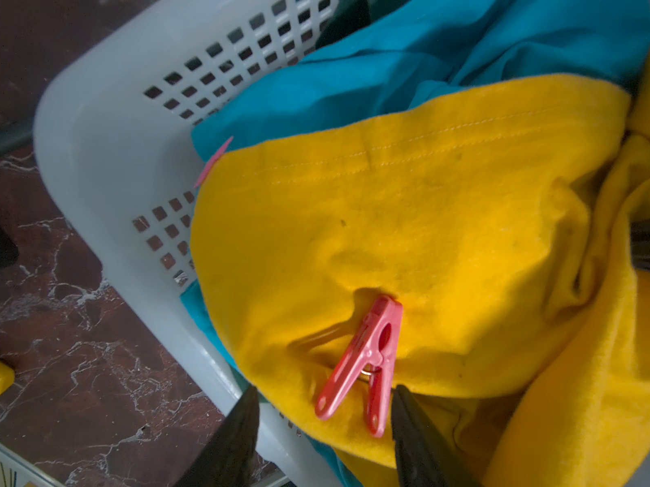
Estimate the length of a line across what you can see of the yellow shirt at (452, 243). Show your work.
Physical span ≈ 18.8 cm
Edges: (191, 243), (629, 243)
Span in pixels = 629 − 191 = 438 px
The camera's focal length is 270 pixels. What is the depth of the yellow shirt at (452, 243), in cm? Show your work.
Distance = focal length × physical span / span in pixels = 270 × 18.8 / 438 = 11.6 cm
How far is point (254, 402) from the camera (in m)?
0.09
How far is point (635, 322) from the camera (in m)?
0.12
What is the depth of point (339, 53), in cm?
13.3
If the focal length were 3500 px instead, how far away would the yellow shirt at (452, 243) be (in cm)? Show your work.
Distance = focal length × physical span / span in pixels = 3500 × 18.8 / 438 = 150.2 cm
